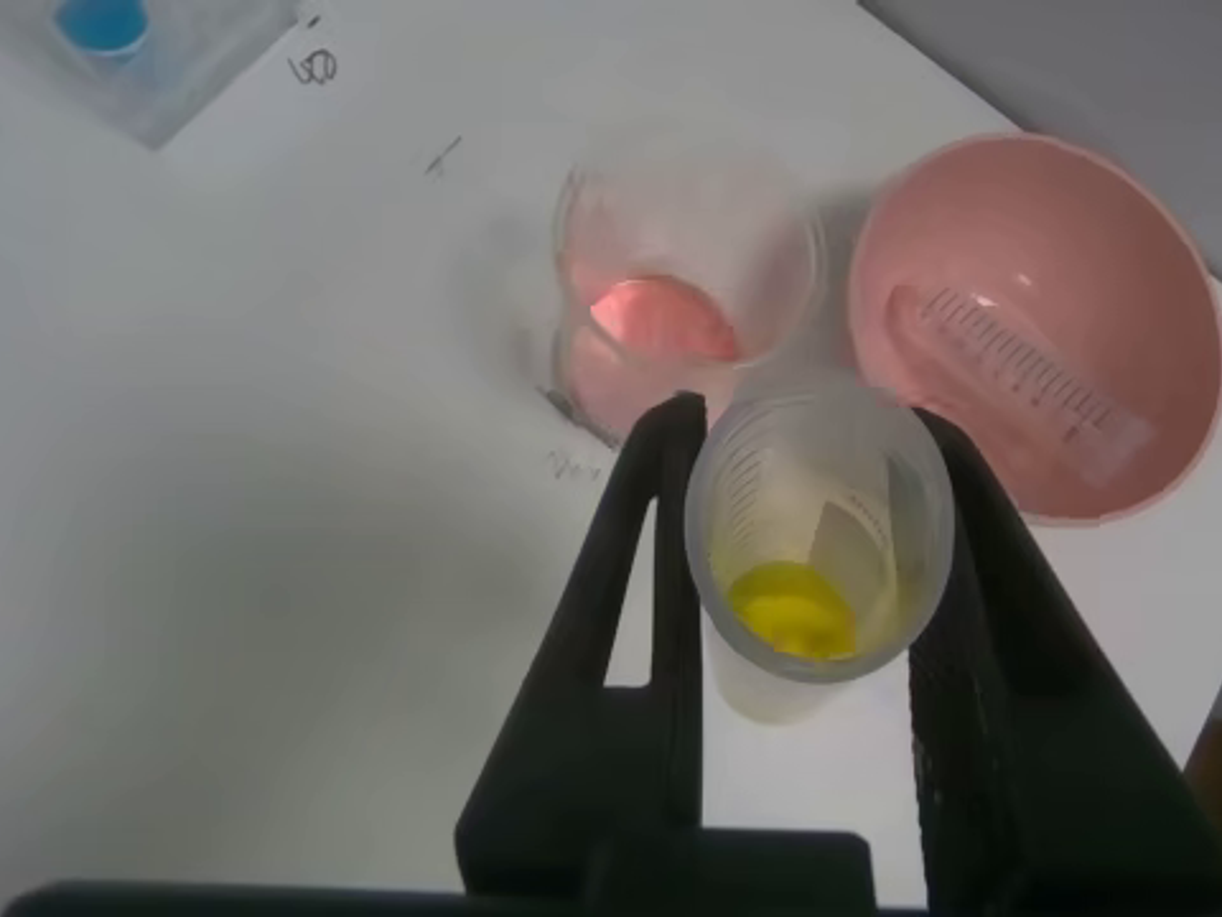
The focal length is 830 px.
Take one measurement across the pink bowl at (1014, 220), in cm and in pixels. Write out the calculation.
Physical size ~ 14.7 cm
Edge pixels: (891, 184), (1199, 451)
Size in pixels = sqrt((1199 - 891)**2 + (451 - 184)**2) = 408 px
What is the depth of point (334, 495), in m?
0.305
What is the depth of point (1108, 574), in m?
0.361
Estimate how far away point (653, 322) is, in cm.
34.0
